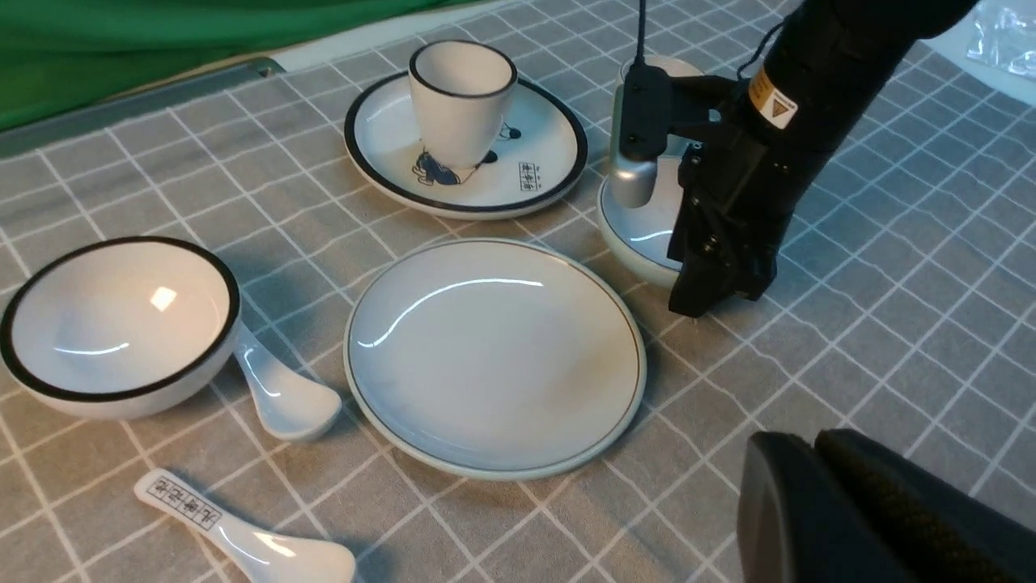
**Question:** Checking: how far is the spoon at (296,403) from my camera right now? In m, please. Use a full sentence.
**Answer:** The estimated depth of the spoon at (296,403) from the camera is 0.404 metres.

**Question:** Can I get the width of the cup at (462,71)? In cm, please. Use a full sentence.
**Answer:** A grasp on the cup at (462,71) requires a jaw opening of about 6.9 centimetres.

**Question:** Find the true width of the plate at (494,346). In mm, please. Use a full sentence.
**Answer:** Side to side, the width of the plate at (494,346) is about 179 millimetres.

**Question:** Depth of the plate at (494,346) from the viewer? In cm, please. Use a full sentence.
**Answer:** Looking through the camera, the plate at (494,346) is about 45.2 centimetres away.

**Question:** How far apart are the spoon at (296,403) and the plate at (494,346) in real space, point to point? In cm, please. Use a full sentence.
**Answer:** The distance from the spoon at (296,403) to the plate at (494,346) is 12.1 centimetres.

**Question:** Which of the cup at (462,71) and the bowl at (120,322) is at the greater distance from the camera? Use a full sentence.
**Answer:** In this photo, of the cup at (462,71) and the bowl at (120,322), the more distant one is the cup.

